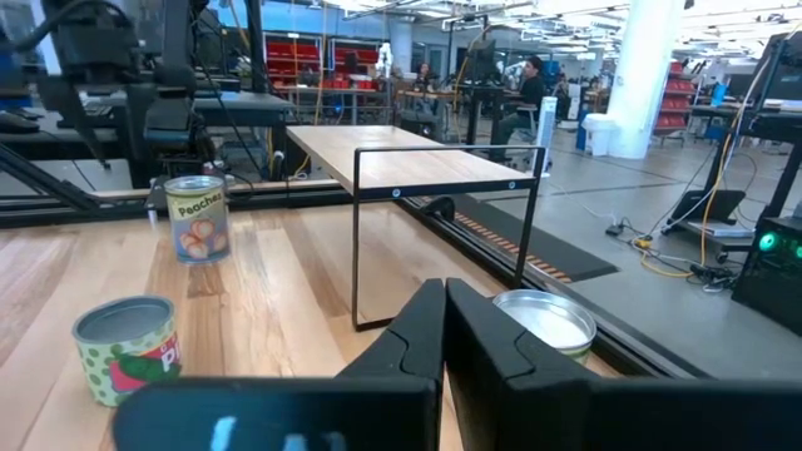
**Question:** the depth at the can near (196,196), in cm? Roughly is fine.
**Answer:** 48 cm

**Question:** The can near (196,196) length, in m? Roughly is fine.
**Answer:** 0.11 m

